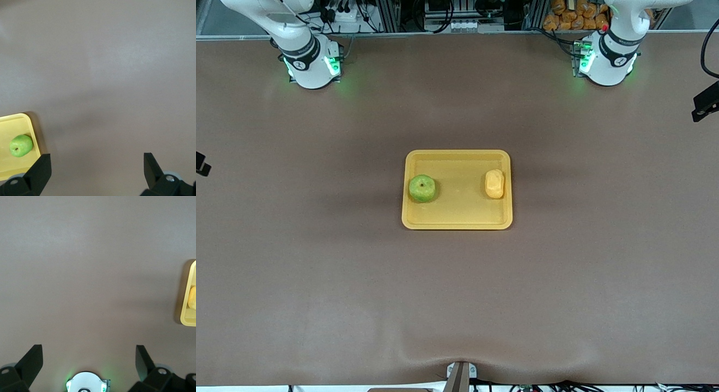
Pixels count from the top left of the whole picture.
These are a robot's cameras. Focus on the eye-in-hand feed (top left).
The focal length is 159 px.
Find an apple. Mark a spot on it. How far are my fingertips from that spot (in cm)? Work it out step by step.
Where the fingertips would meet: pixel (97, 156), depth ≈ 16.4 cm
Apple: pixel (20, 145), depth ≈ 58.5 cm
Ahead = object depth - fingertip depth = 58.5 - 16.4 = 42.1 cm
Right of the fingertips ≈ -31.5 cm
Down from the fingertips ≈ 11.5 cm
Distance = √(ahead² + right² + down²) = √(42.1² + (-31.5)² + 11.5²) = 53.8 cm
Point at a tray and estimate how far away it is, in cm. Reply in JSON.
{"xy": [1, 124], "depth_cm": 64.2}
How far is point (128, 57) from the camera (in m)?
0.590
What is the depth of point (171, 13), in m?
0.561
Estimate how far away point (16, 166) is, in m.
0.673
